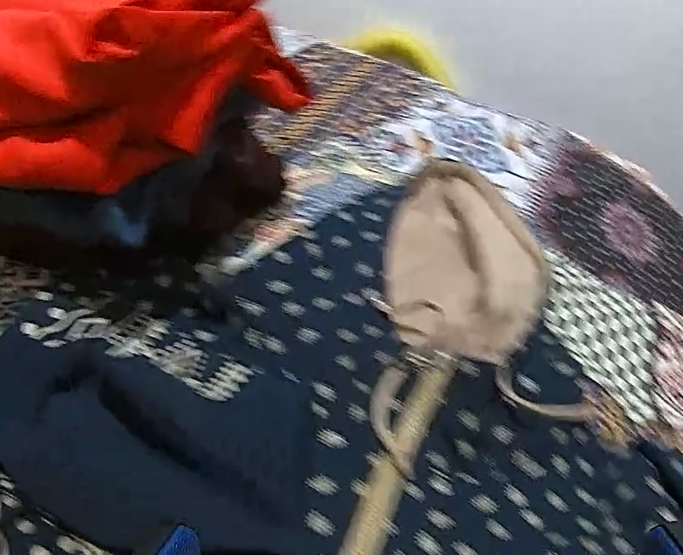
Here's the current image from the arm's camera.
- Who's farther from the camera here, the patterned quilt at <611, 243> or the tan-lined hood at <462, 268>? Format: JSON
- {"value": "patterned quilt"}
- Who's farther from the camera here, the navy hoodie at <475, 541> or the spot at <586, 54>? Format: JSON
- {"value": "spot at <586, 54>"}
- Who's farther from the camera here, the spot at <579, 49> or the red garment at <91, 72>? Format: JSON
- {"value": "spot at <579, 49>"}
- Who's farther from the camera here, the spot at <571, 143> or the spot at <205, 235>? Format: JSON
- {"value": "spot at <571, 143>"}
- Who's farther from the camera here, the spot at <73, 337> or the spot at <238, 214>? Format: JSON
- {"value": "spot at <238, 214>"}
- How much distance lies between the red garment at <91, 72> and the navy hoodie at <475, 541>, point to point (inches)? Format: JSON
- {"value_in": 12.4}
